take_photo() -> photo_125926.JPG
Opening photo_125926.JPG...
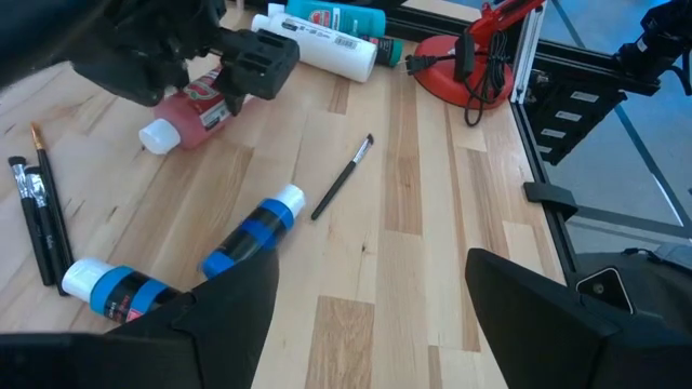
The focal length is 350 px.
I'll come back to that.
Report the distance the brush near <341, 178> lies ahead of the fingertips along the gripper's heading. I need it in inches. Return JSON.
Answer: {"value_in": 9.5}
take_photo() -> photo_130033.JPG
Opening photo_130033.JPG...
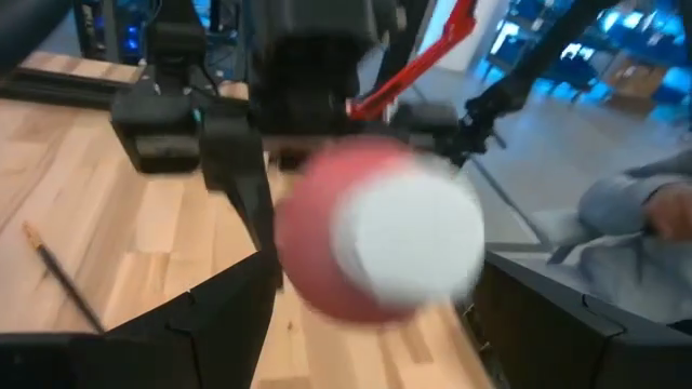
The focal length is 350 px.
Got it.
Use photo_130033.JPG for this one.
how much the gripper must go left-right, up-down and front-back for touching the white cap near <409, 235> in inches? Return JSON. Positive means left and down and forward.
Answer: {"left_in": -0.1, "down_in": -1.0, "forward_in": -1.4}
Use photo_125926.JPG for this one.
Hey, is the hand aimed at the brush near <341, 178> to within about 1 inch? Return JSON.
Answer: {"value": false}
